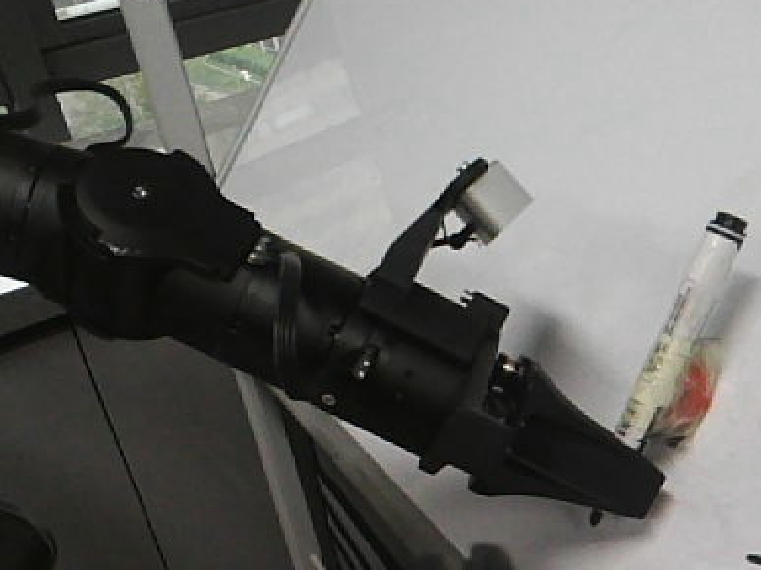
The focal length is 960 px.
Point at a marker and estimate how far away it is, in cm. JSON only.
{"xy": [659, 386], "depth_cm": 38.7}
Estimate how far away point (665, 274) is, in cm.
43.6
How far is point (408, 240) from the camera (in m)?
0.363
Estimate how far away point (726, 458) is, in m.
0.381
